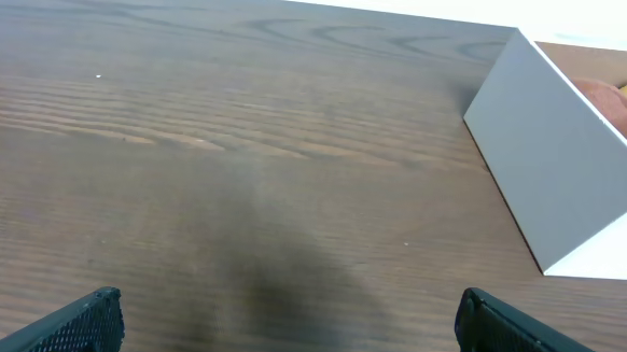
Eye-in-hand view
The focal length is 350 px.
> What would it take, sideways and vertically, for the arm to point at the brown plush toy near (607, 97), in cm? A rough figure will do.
23cm to the right / 2cm up
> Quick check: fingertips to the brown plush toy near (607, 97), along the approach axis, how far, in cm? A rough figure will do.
around 18cm
